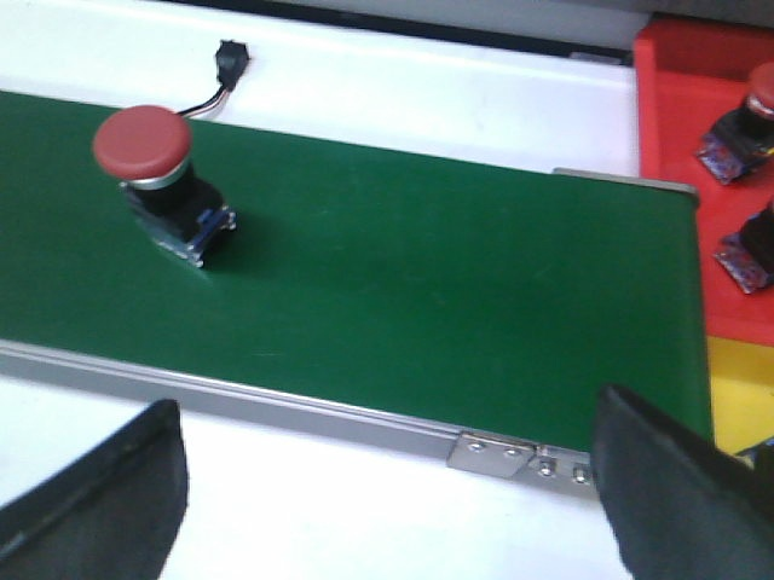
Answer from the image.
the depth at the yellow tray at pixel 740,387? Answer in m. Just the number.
0.339
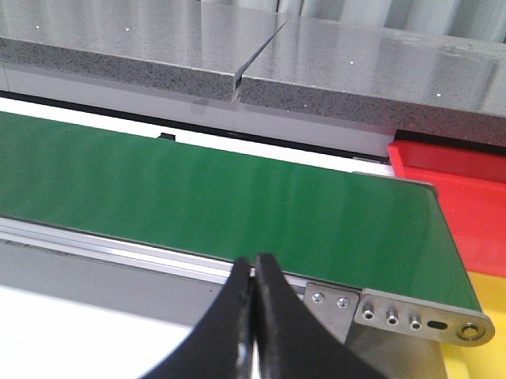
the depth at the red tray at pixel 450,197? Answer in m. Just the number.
0.483
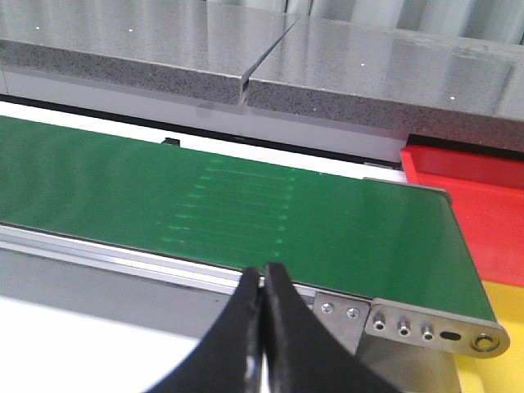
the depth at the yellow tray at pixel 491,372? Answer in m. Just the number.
0.291
